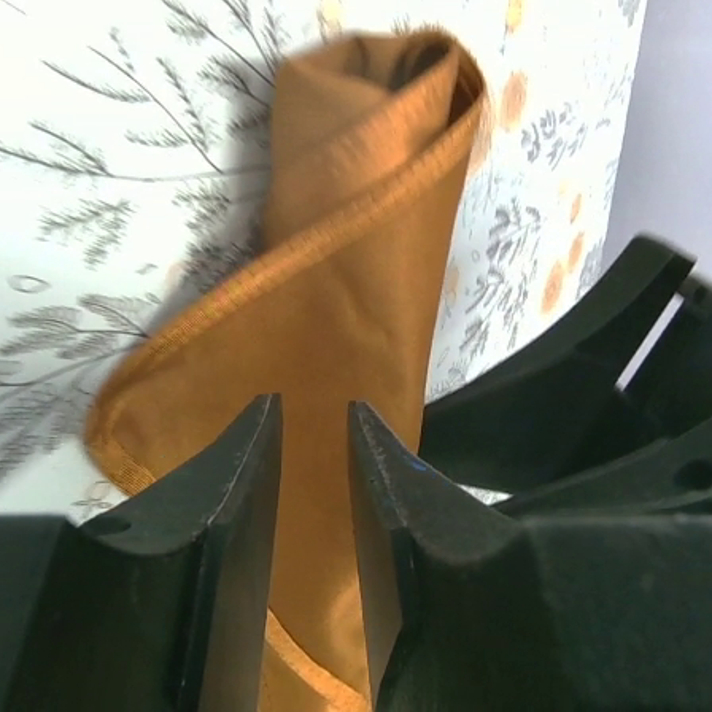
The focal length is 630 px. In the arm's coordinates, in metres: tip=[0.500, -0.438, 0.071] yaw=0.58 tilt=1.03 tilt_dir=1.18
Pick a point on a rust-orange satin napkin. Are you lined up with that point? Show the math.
Rust-orange satin napkin: pixel (325, 321)
Where the gripper would land if it went straight down: (232, 383)
Gap right in the picture ≈ 0.019 m
Gap up in the picture ≈ 0.016 m
Picture right, in the arm's axes = (cos(yaw), sin(yaw)) = (cos(0.58), sin(0.58)) = (0.836, 0.548)
Picture up, in the arm's axes = (-sin(yaw), cos(yaw)) = (-0.548, 0.836)
Move = gap right * picture right + gap up * picture up = 0.019 * (0.836, 0.548) + 0.016 * (-0.548, 0.836) = (0.007, 0.024) m
New position = tip + move = (0.500, -0.438) + (0.007, 0.024) = (0.507, -0.414) m
Length of the move = sqrt(0.007^2 + 0.024^2) = 0.025 m
Lined up (within 0.02 m)? 0.025 >= 0.02, so no
